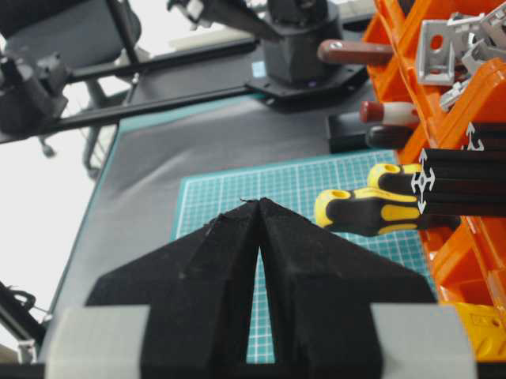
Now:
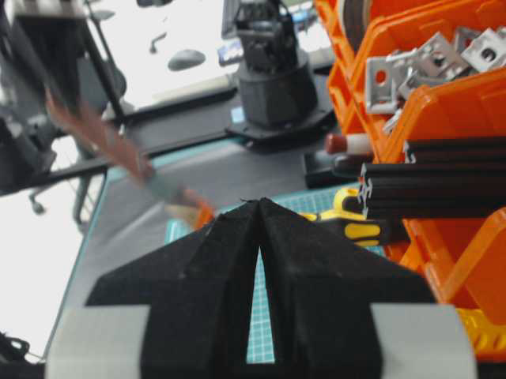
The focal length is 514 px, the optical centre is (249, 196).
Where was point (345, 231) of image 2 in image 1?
[381, 212]
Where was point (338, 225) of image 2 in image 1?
[375, 205]
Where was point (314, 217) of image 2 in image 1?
[347, 194]
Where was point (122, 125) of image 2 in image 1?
[137, 73]
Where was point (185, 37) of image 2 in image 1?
out of view
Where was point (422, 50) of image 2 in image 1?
[493, 15]
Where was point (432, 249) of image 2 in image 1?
[497, 252]
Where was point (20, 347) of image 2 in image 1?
[25, 300]
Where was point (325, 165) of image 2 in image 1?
[350, 129]
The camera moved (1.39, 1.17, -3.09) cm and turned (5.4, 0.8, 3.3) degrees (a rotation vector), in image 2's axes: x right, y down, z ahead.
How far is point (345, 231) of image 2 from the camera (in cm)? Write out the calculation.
In image 1: (381, 212)
Lens distortion: small
Corrected for the turn = (381, 212) rotated by (-5.4, -0.8, -3.3) degrees = (376, 253)
Disparity in x = 376 − 345 = 31 px
Pixels from centre = 376 − 249 = 127 px
Depth = (focal length × move right − pixels from centre × move ahead) ÷ disparity = (514 × 1.39 − 127 × (-3.09)) ÷ 31 = (714.46 − (-392.43)) ÷ 31 = 1106.89 ÷ 31 = 35.7 cm
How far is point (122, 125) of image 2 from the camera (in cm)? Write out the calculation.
In image 1: (137, 73)
Lens distortion: small
Corrected for the turn = (137, 73) rotated by (-5.4, -0.8, -3.3) degrees = (126, 130)
Disparity in y = 130 − 125 = 5 px, too small to triangulate
Depth ≈ 99.9 cm
